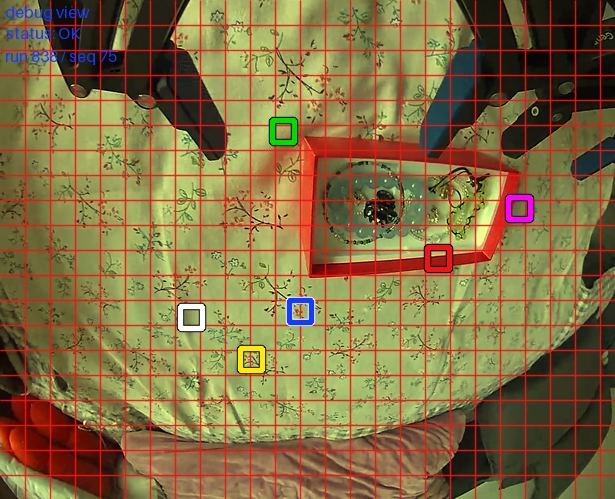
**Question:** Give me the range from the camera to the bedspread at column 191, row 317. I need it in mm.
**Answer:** 268mm

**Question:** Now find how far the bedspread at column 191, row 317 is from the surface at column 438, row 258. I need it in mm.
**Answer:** 253mm

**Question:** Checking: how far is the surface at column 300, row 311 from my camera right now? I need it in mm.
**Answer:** 280mm

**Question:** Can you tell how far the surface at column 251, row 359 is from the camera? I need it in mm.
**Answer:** 311mm

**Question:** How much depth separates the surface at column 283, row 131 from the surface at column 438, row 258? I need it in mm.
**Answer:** 36mm

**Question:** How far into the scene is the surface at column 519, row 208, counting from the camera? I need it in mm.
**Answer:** 248mm

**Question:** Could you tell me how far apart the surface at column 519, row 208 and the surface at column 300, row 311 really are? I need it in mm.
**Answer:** 283mm

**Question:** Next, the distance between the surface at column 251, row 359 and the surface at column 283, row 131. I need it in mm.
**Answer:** 261mm

